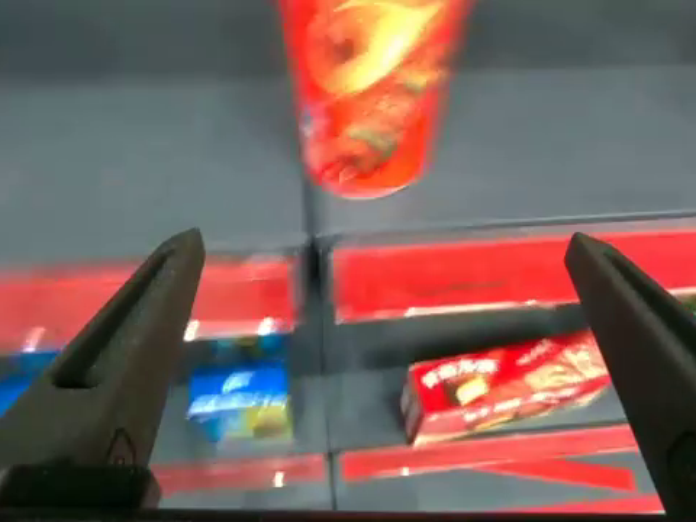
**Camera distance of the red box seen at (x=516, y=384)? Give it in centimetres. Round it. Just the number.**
50

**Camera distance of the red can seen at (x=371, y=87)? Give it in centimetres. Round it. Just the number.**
20

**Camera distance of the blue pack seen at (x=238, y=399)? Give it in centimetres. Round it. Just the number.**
47

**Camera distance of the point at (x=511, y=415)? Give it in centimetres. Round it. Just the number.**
54

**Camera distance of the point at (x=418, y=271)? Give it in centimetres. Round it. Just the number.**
24

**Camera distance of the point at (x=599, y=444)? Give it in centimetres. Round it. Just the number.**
59

